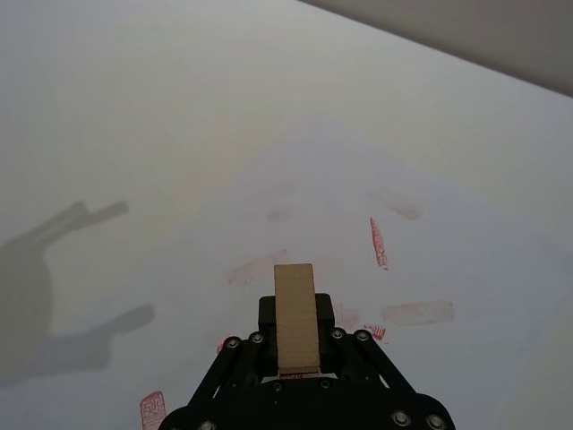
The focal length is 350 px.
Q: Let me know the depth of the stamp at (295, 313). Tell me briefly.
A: 156 mm from the camera.
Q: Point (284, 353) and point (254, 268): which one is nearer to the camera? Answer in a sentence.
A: Point (284, 353) is the nearer one.
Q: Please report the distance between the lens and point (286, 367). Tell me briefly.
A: Roughly 147 mm.
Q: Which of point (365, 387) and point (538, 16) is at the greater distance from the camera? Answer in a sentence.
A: Point (538, 16), it's more distant.
